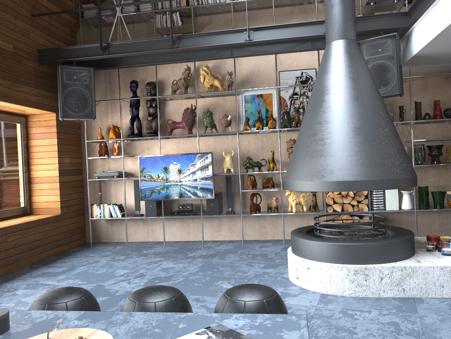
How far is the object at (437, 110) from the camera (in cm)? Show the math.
Opposite edges: (436, 100), (437, 119)
Actual size ≈ 24.5 cm
Size in the image = sqrt((437 - 436)^2 + (119 - 100)^2) = 19 px
Focal length ≈ 390 px
Distance from the camera = focal length * actual size / size in the image = 390 * 24.5 / 19 = 502.9 cm
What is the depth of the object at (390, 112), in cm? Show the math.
Opposite edges: (391, 103), (392, 121)
Actual size ≈ 23.8 cm
Size in the image = sqrt((392 - 391)^2 + (121 - 103)^2) = 18 px
Distance from the camera = focal length * actual size / size in the image = 390 * 23.8 / 18 = 515.7 cm
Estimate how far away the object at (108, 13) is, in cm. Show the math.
Opposite edges: (101, 13), (114, 12)
Actual size ≈ 19.5 cm
Size in the image = sqrt((114 - 101)^2 + (13 - 12)^2) = 13 px
Distance from the camera = focal length * actual size / size in the image = 390 * 19.5 / 13 = 585.0 cm
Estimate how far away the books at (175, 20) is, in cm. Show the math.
Opposite edges: (175, 12), (176, 26)
Actual size ≈ 20.6 cm
Size in the image = sqrt((176 - 175)^2 + (26 - 12)^2) = 14 px
Distance from the camera = focal length * actual size / size in the image = 390 * 20.6 / 14 = 573.9 cm
